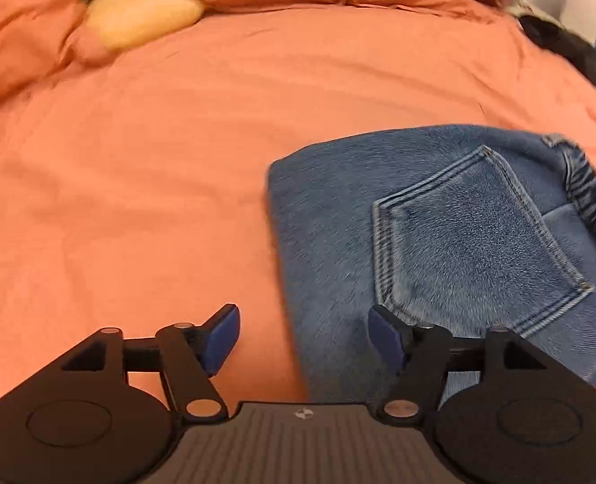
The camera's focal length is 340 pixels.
* **depth of the orange bed sheet @ (x=121, y=181):** 26.6 cm
* **depth of the surface at (x=89, y=321):** 19.4 cm
* **depth of the surface at (x=517, y=363):** 7.1 cm
* **depth of the surface at (x=436, y=17):** 50.8 cm
* **depth of the surface at (x=358, y=120):** 31.0 cm
* **depth of the surface at (x=99, y=57):** 39.4 cm
* **the surface at (x=182, y=338) observed depth:** 9.0 cm
